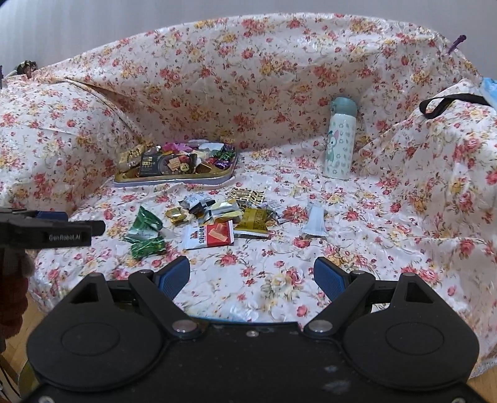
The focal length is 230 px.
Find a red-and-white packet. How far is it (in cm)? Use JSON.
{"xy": [211, 235], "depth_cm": 34.7}
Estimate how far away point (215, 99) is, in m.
0.537
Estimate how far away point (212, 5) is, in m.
0.419
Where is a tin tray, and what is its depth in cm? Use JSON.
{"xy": [213, 175], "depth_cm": 47.8}
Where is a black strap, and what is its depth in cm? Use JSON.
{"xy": [442, 105], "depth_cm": 31.0}
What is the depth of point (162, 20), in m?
0.442
